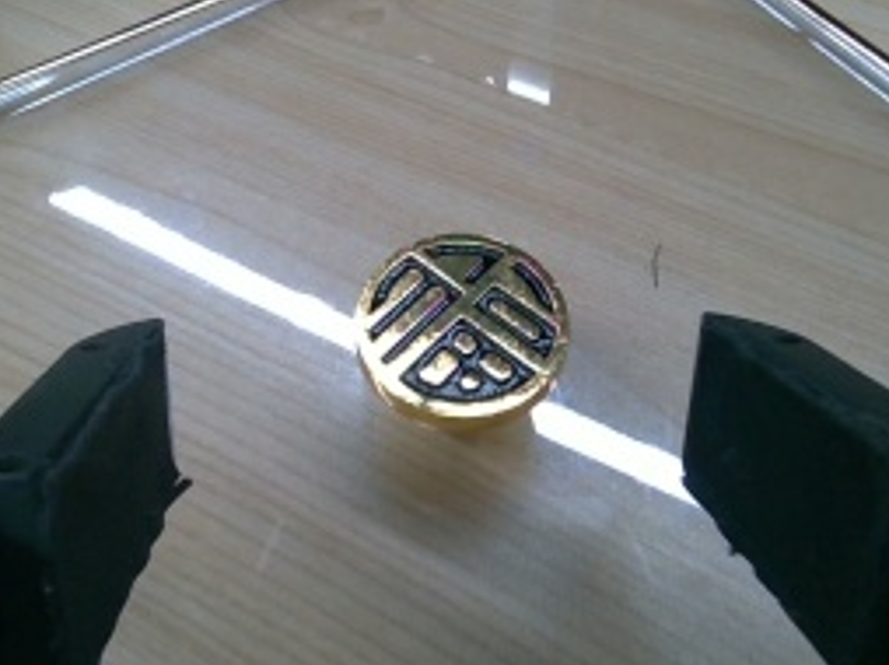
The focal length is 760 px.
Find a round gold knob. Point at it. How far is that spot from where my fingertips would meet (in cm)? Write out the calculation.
Where the fingertips would meet: pixel (426, 352), depth ≈ 11.2 cm
Round gold knob: pixel (463, 313), depth ≈ 11.9 cm
Forward = object depth − fingertip depth = 11.9 − 11.2 = 0.7 cm
Right of the fingertips ≈ 0.6 cm
Down from the fingertips ≈ -0.6 cm
Total distance = √(forward² + right² + down²) = √(0.7² + 0.6² + (-0.6)²) = 1.1 cm
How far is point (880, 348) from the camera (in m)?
0.14
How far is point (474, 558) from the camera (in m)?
0.13
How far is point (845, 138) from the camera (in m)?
0.17
